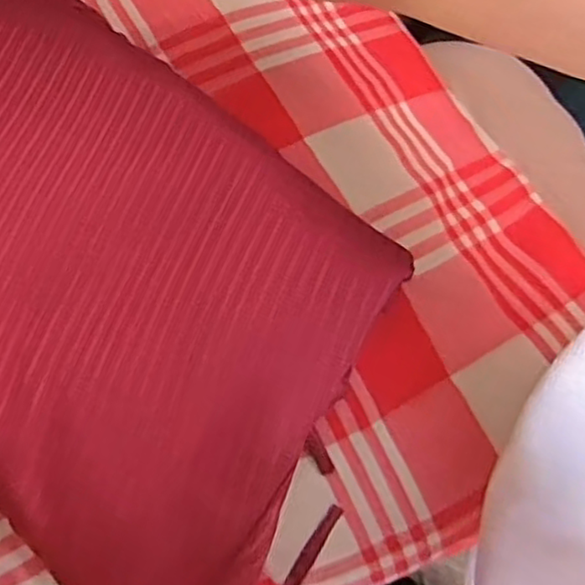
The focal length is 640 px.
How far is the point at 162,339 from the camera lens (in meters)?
0.31

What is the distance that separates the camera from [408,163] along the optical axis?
0.41 metres

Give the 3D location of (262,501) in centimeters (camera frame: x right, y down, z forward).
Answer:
(-1.6, 9.0, 30.7)

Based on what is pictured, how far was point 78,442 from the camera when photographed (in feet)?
0.93

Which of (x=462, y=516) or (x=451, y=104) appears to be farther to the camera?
(x=451, y=104)

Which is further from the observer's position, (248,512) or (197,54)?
(197,54)

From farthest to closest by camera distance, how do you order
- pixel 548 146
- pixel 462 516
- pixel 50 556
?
1. pixel 548 146
2. pixel 462 516
3. pixel 50 556

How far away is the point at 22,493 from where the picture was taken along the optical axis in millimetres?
278

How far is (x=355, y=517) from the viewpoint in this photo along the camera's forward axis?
362 millimetres

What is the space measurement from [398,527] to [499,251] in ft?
0.56

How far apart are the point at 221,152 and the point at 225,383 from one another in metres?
0.12

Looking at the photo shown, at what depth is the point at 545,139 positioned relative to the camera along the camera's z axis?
536 millimetres

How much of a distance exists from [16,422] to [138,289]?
3.18 inches

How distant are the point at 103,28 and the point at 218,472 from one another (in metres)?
0.24

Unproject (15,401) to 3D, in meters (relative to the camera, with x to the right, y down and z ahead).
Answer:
(-0.124, 0.048, 0.280)

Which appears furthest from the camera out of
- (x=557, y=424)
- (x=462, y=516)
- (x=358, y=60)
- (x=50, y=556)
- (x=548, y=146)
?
(x=548, y=146)

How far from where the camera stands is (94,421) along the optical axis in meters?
0.29

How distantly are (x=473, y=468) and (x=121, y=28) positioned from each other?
323mm

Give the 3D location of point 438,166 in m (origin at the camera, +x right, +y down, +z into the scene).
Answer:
(0.090, -0.083, 0.424)

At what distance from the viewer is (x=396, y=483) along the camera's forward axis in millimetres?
368

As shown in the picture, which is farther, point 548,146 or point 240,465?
point 548,146

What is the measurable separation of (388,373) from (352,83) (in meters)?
0.18

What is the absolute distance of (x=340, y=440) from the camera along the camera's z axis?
35.7 cm
